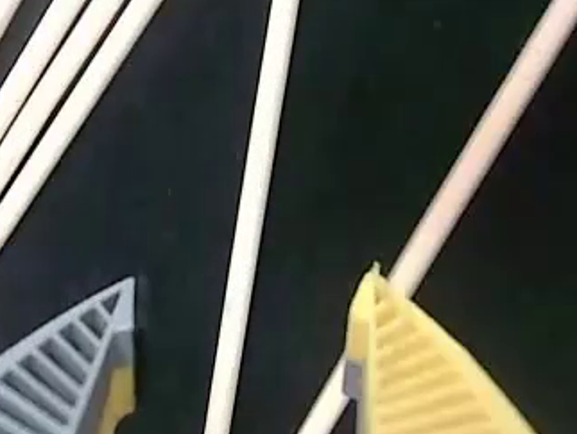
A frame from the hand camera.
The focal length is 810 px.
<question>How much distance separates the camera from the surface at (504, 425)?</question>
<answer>That's 4.0 inches.</answer>
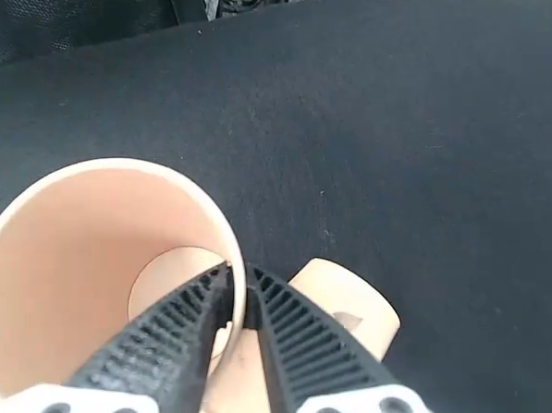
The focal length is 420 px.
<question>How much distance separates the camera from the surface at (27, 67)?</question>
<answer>That's 10.7 inches.</answer>
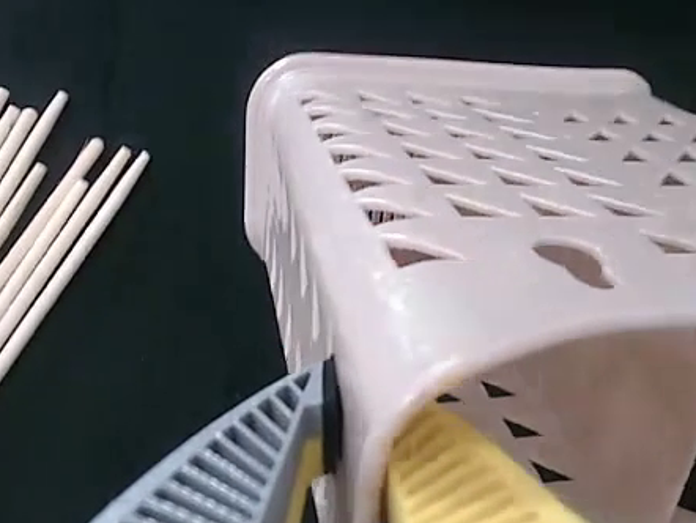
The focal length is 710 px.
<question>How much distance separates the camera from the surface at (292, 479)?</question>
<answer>That's 4.1 inches.</answer>
